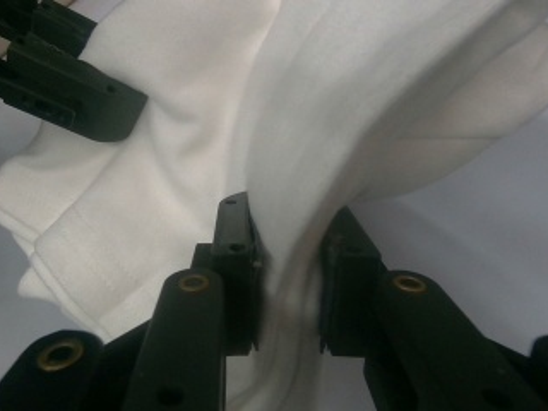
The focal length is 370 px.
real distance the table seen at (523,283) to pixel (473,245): 0.9 in
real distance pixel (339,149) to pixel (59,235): 3.2 in
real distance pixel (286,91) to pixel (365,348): 2.3 in
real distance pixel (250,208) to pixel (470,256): 5.0 in
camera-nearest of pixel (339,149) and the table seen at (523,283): pixel (339,149)
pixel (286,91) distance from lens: 3.4 in
